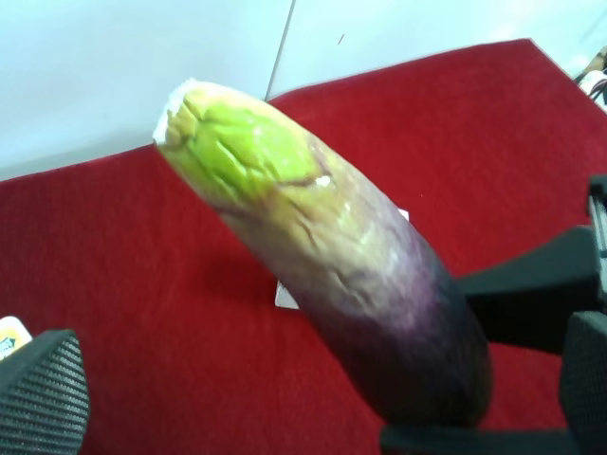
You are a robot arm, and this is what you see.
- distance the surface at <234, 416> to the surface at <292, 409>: 0.042 m
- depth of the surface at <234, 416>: 0.397 m
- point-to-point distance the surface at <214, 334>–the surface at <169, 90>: 0.218 m
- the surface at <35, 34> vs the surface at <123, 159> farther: the surface at <123, 159>
